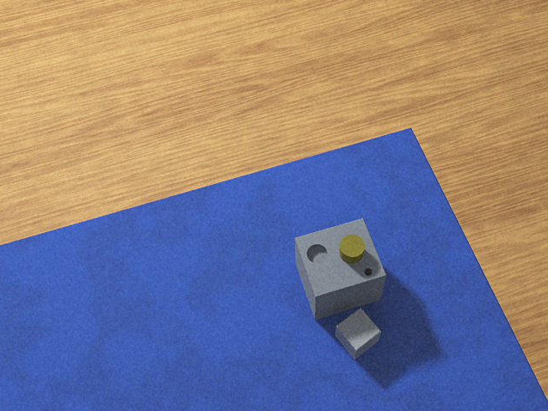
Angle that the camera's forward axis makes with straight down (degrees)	29°
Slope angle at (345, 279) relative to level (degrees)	0°
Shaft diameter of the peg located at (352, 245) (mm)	25mm
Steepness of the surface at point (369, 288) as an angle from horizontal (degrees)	90°
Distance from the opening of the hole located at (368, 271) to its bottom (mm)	16mm
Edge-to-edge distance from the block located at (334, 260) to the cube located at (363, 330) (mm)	12mm
